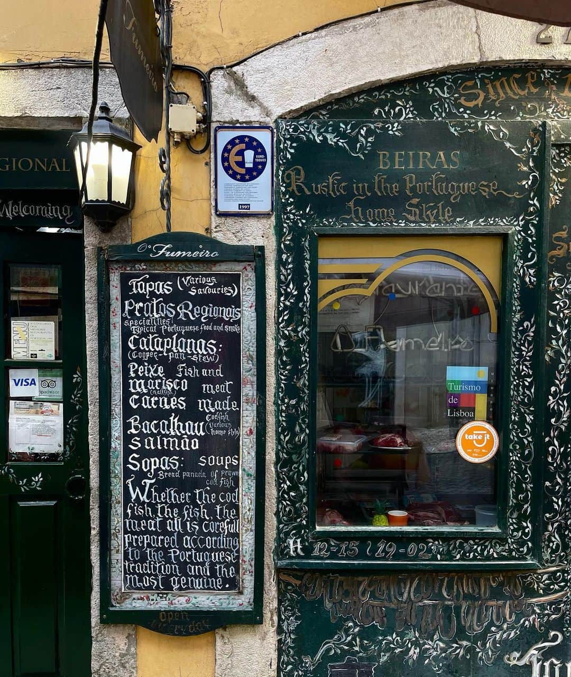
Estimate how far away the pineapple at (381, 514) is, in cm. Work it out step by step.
Edges: (378, 499), (377, 526)
True size ≈ 17.2 cm
Apparent size = sqrt((378 - 377)^2 + (526 - 499)^2) = 27 px
Focal length ≈ 480 px
Depth = focal length * true size / apparent size = 480 * 17.2 / 27 = 305.8 cm
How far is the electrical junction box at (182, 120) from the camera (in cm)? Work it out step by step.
Edges: (185, 104), (185, 137)
True size ≈ 19.3 cm
Apparent size = 137 - 104 = 33 px
Depth = focal length * true size / apparent size = 480 * 19.3 / 33 = 280.7 cm
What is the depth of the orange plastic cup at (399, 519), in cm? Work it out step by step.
Edges: (387, 517), (408, 517)
True size ≈ 13.6 cm
Apparent size = 408 - 387 = 21 px
Depth = focal length * true size / apparent size = 480 * 13.6 / 21 = 310.9 cm
